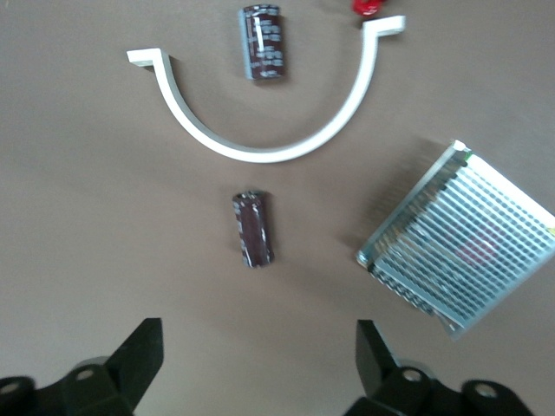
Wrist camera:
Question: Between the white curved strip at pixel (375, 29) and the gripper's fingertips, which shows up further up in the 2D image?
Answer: The white curved strip at pixel (375, 29).

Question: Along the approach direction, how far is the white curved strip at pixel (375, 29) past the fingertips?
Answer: 7.9 centimetres.

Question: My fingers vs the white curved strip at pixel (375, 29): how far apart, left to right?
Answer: 7.5 centimetres right.

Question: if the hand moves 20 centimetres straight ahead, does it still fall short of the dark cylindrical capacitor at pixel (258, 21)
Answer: Nope.

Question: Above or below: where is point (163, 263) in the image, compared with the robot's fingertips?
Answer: Above.

